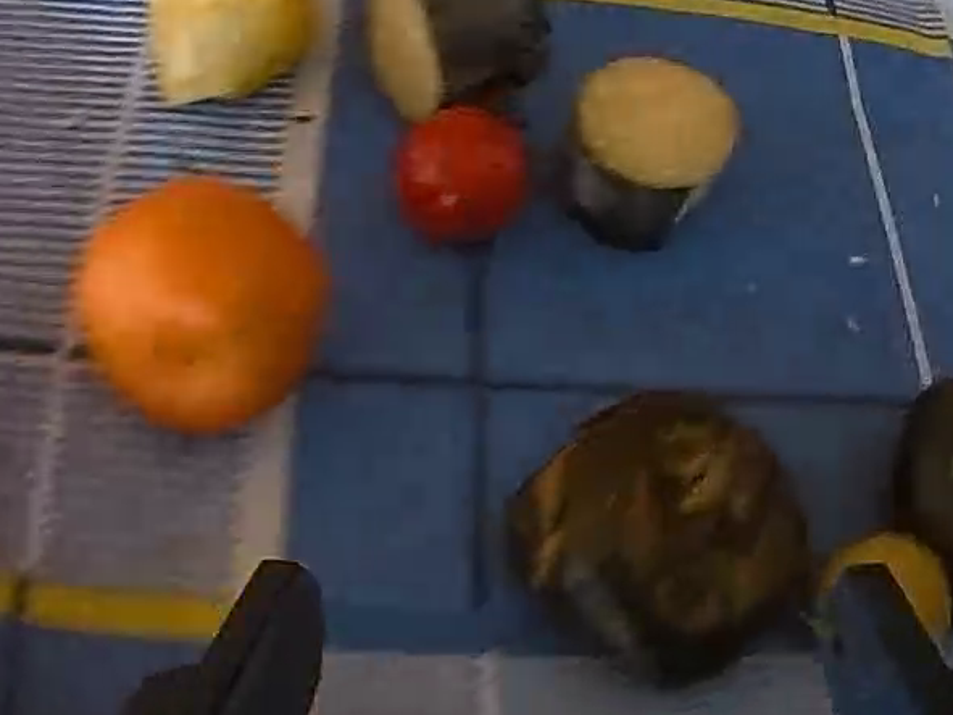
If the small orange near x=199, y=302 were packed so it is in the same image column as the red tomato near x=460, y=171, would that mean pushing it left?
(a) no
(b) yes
a
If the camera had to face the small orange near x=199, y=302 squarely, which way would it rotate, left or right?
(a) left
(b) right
a
